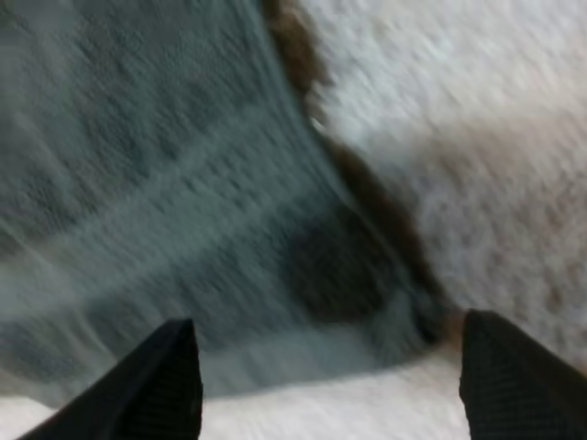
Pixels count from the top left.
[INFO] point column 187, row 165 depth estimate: 7 in
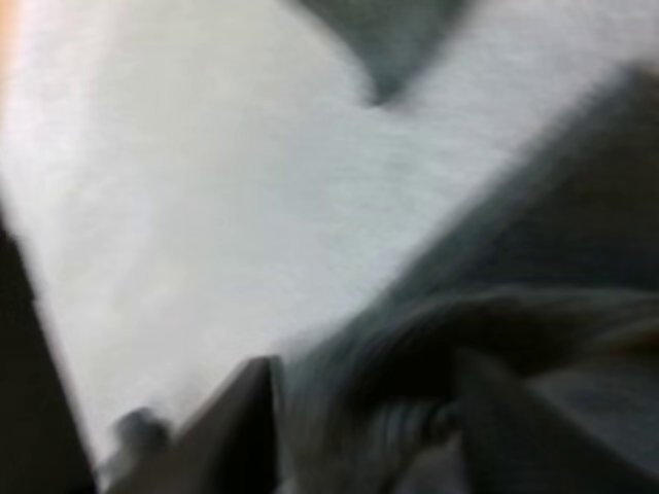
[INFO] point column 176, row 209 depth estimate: 15 in
